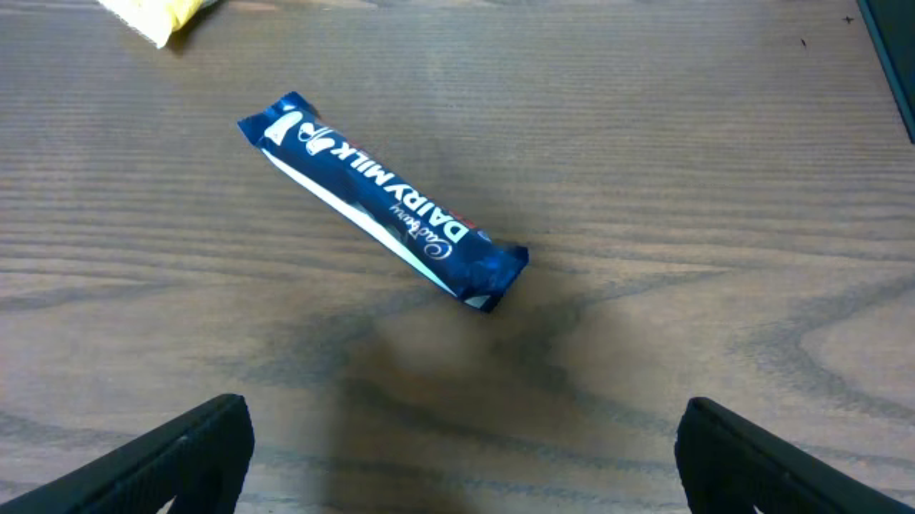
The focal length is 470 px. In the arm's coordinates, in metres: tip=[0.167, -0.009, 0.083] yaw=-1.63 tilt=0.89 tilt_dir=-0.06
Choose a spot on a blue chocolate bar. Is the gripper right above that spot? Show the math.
Blue chocolate bar: at (423, 233)
Spot straight below the gripper: (456, 446)
Error right in the picture ≈ -0.015 m
Error up in the picture ≈ 0.081 m
Picture right, in the arm's axes = (cos(yaw), sin(yaw)) = (cos(-1.63), sin(-1.63)) = (-0.059, -0.998)
Picture up, in the arm's axes = (-sin(yaw), cos(yaw)) = (0.998, -0.059)
Move = error right · picture right + error up · picture up = -0.015 · (-0.059, -0.998) + 0.081 · (0.998, -0.059) = (0.082, 0.010) m
Target = tip + move = (0.167, -0.009) + (0.082, 0.010) = (0.249, 0.001) m
Length of the move = √(0.082² + 0.010²) = 0.083 m
Lined up (within 0.02 m)? 0.083 ≥ 0.02, so no
